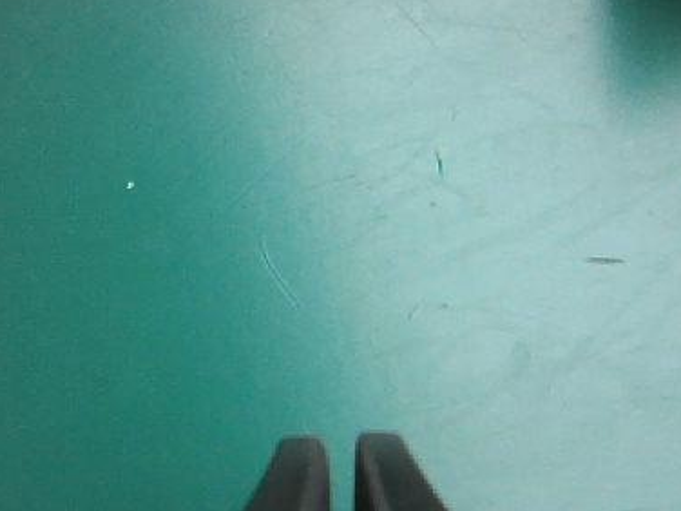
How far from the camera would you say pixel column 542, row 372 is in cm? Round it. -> 22
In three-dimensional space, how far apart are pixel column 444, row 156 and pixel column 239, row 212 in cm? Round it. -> 6
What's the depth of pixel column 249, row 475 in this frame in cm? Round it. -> 22
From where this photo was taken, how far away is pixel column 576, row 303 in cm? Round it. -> 23
